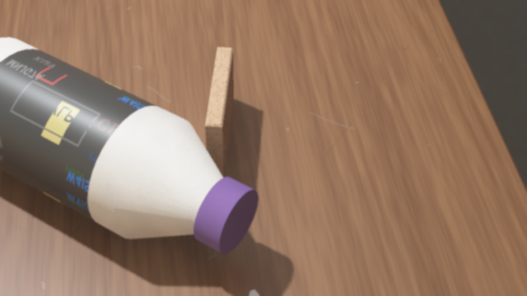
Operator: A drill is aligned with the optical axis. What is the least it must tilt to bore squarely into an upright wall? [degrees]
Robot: 47
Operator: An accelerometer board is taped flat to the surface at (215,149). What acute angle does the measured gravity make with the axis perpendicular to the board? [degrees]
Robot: 90
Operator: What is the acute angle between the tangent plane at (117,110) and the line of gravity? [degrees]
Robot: 84
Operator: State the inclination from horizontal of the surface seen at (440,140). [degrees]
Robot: 0
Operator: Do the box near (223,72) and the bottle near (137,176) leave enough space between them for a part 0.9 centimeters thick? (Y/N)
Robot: N
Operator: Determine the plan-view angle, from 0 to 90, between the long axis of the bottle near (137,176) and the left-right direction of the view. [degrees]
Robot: 32
